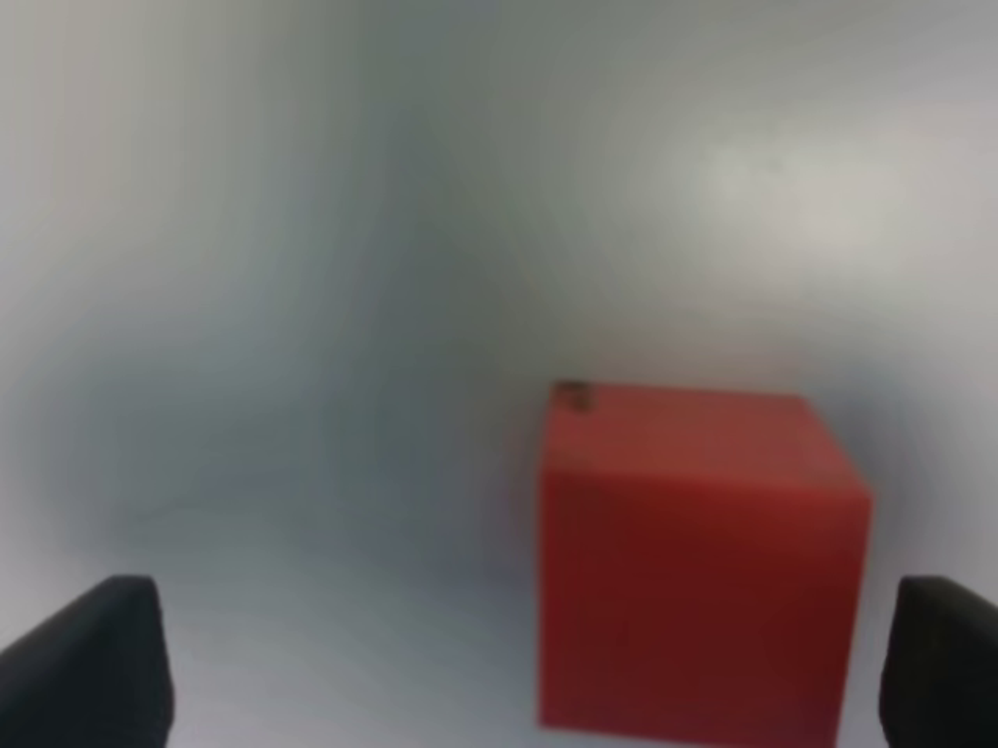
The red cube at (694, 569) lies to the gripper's right.
